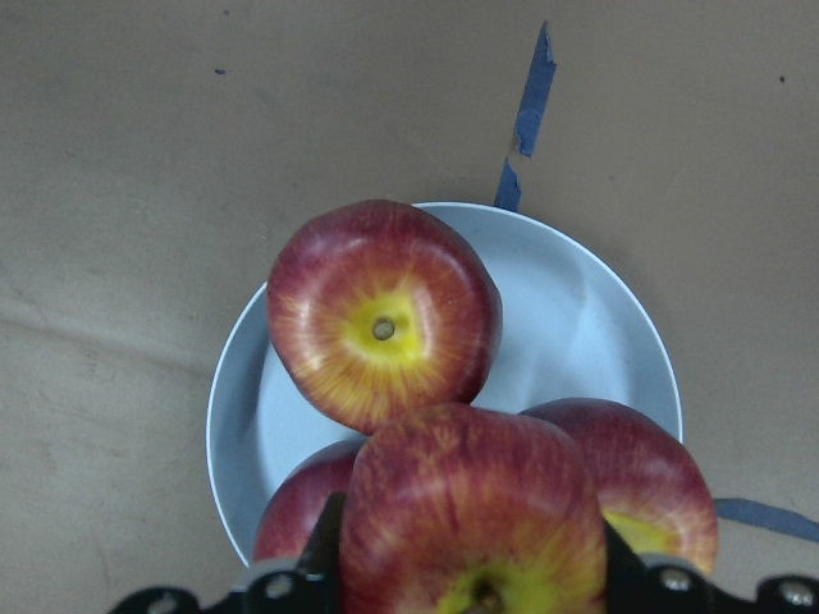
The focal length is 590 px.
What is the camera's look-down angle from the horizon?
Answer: Approx. 86°.
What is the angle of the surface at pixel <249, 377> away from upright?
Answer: Approx. 45°.
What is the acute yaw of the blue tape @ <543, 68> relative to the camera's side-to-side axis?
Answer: Approx. 75°.
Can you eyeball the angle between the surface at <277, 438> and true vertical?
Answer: Approx. 87°.
